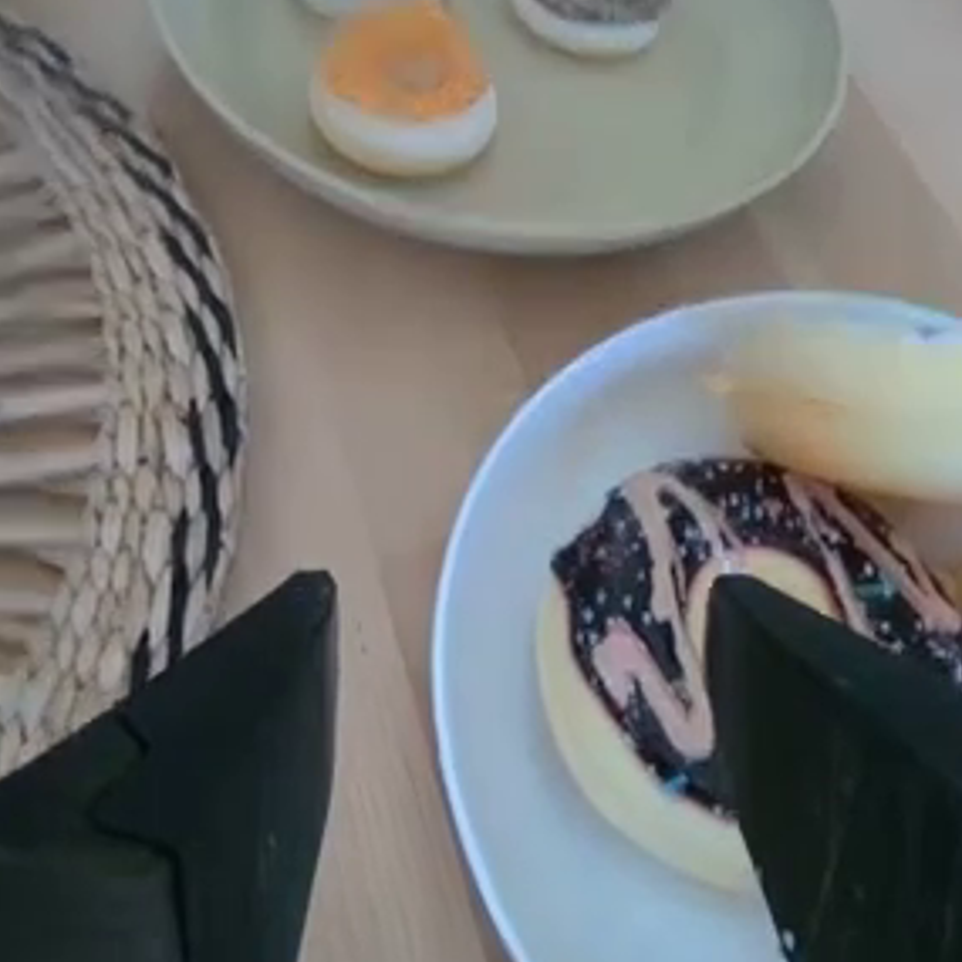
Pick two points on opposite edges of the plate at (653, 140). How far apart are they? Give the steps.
True size ≈ 18.5 cm
Opposite edges: (173, 55), (842, 55)
Size in pixels = 842 − 173 = 669 px
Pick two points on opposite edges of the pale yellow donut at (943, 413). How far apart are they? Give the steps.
True size ≈ 3.2 cm
Opposite edges: (936, 502), (958, 324)
Size in pixels = √((958 − 936)² + (502 − 324)²) = 179 px
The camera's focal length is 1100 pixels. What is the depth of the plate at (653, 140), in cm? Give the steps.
Depth = focal length × true size ÷ size in pixels = 1100 × 18.5 ÷ 669 = 30.4 cm
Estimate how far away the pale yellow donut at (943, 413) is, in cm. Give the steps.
Depth = focal length × true size ÷ size in pixels = 1100 × 3.2 ÷ 179 = 19.7 cm
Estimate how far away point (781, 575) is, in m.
0.206
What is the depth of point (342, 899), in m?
0.197
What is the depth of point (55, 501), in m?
0.229
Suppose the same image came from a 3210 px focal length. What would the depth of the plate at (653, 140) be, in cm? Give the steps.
Depth = focal length × true size ÷ size in pixels = 3210 × 18.5 ÷ 669 = 88.8 cm
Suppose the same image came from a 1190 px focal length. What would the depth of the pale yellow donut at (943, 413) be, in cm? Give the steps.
Depth = focal length × true size ÷ size in pixels = 1190 × 3.2 ÷ 179 = 21.3 cm
